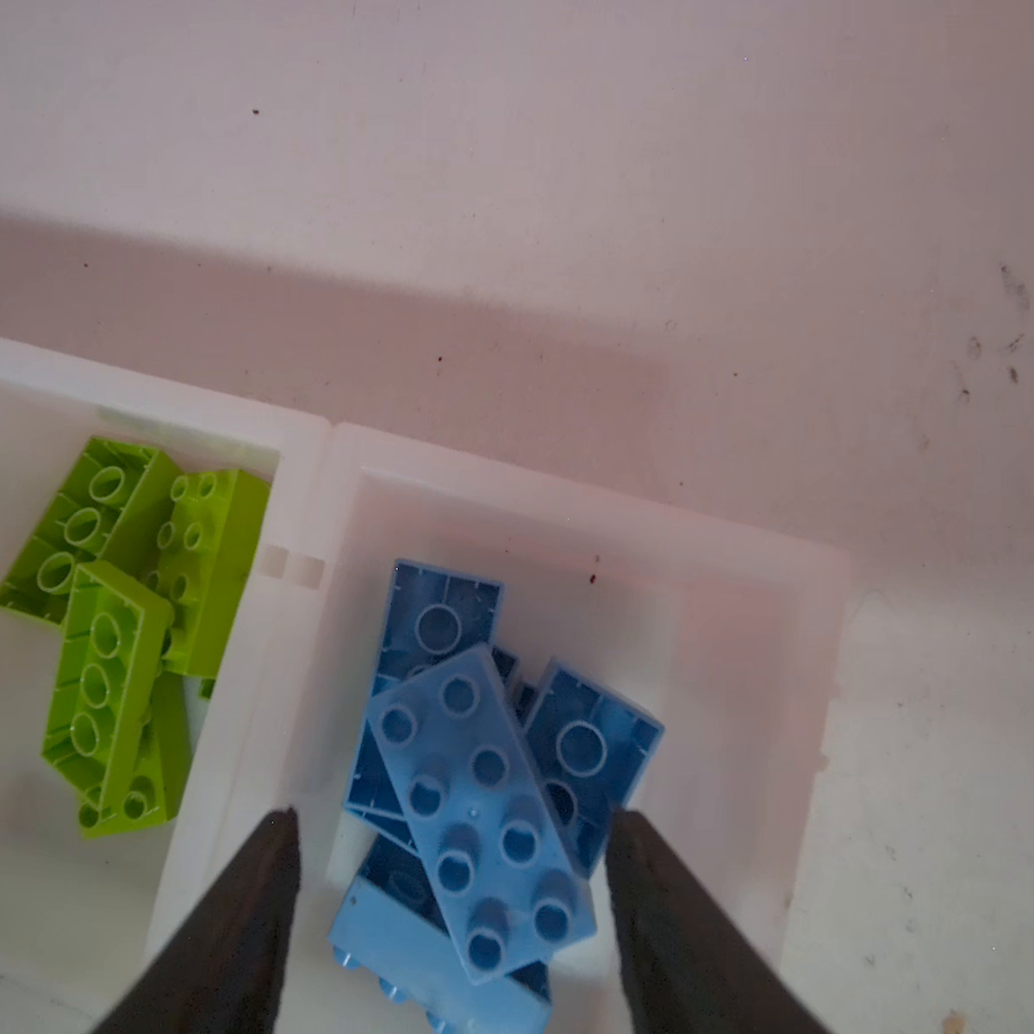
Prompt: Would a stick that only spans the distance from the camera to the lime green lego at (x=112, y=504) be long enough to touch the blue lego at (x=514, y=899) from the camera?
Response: Yes

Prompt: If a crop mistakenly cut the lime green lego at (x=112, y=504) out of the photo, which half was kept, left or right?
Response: Right

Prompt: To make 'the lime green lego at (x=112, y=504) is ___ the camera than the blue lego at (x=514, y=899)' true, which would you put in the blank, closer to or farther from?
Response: Farther from

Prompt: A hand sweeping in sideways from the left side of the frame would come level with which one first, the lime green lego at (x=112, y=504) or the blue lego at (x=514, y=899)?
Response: The lime green lego

